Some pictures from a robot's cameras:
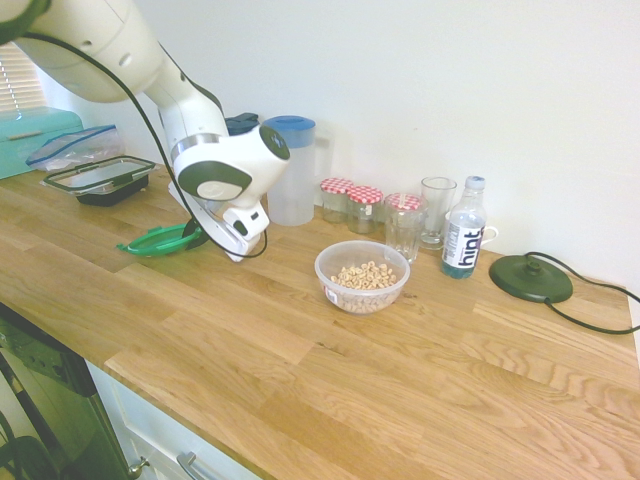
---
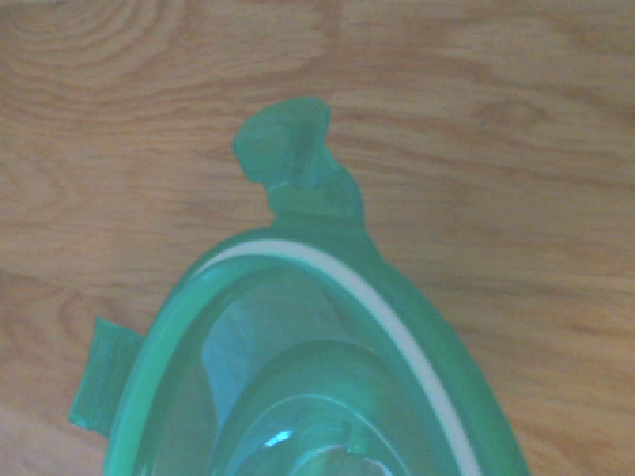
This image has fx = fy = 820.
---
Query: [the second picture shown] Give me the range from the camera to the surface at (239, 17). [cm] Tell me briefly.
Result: It's roughly 23.5 cm from the lens.
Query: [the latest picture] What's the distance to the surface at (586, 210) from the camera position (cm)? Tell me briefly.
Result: About 17.5 cm from the camera.
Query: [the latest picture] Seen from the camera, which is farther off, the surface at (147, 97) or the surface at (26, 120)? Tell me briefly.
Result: The surface at (26, 120) is further.
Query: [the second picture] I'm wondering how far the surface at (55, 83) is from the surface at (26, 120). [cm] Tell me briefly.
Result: It's about 2.0 cm.
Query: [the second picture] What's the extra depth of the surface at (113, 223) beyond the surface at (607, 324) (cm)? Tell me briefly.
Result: By about 9.6 cm.
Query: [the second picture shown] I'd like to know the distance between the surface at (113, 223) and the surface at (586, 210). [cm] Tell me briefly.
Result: Close to 15.4 cm.
